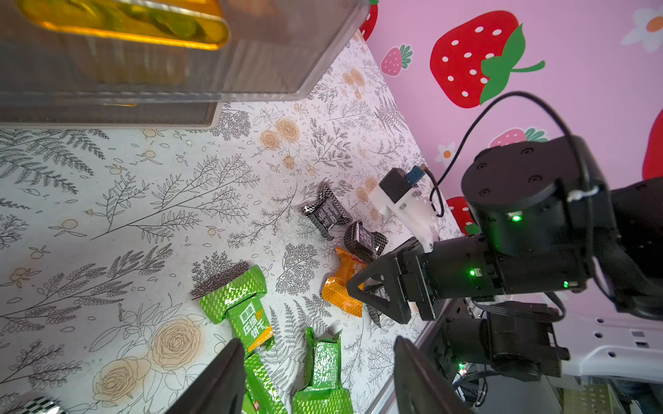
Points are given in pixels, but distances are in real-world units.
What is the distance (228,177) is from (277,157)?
0.248 ft

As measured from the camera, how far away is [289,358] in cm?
25.0

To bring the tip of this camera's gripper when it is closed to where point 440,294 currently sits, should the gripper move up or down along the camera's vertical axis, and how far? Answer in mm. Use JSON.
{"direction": "down", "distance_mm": 24}

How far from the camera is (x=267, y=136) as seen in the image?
32.5 cm

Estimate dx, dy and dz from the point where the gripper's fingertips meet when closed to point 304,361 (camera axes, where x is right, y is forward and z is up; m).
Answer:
(-0.021, 0.162, -0.101)

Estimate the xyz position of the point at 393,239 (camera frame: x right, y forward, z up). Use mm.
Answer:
(123, 406, -42)

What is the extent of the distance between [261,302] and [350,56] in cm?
53.1

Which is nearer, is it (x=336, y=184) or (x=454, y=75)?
(x=336, y=184)

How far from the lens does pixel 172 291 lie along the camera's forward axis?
8.31 inches

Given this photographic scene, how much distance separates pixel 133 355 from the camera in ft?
0.605

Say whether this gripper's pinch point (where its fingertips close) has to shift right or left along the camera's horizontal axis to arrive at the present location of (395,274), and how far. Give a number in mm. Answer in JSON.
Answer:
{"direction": "right", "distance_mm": 73}

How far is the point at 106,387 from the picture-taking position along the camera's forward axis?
17.1cm

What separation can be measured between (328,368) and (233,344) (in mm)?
200

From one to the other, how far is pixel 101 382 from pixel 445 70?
0.748m

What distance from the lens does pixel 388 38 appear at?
628 millimetres

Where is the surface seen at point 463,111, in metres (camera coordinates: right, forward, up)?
(0.340, 0.559, 0.234)

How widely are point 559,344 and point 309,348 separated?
0.313 meters

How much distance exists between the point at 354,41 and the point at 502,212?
575 millimetres

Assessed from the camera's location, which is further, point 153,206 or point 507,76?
point 507,76

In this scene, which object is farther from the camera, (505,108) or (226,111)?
(505,108)

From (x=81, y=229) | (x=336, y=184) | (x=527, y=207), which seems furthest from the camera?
(x=336, y=184)

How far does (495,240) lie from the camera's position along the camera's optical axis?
0.585 ft

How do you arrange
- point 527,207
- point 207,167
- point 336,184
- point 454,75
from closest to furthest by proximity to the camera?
1. point 527,207
2. point 207,167
3. point 336,184
4. point 454,75

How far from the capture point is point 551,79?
1.464 ft

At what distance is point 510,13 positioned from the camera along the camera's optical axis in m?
0.460

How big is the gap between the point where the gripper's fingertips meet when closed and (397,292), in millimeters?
163

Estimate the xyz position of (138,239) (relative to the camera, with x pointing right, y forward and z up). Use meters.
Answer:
(-0.167, 0.210, -0.020)
